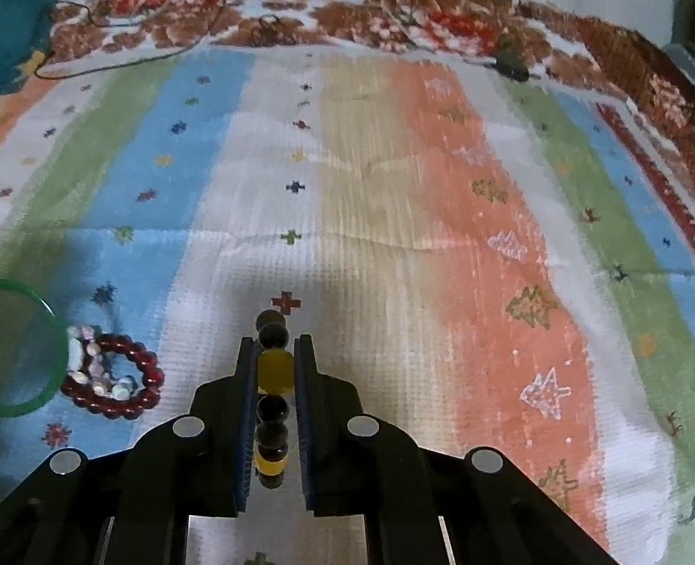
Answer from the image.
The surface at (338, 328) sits 26.5 cm from the camera.
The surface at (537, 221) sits 35.6 cm from the camera.
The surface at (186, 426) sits 7.3 cm from the camera.
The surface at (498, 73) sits 56.6 cm from the camera.
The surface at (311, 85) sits 47.3 cm from the camera.
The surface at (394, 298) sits 28.3 cm from the camera.
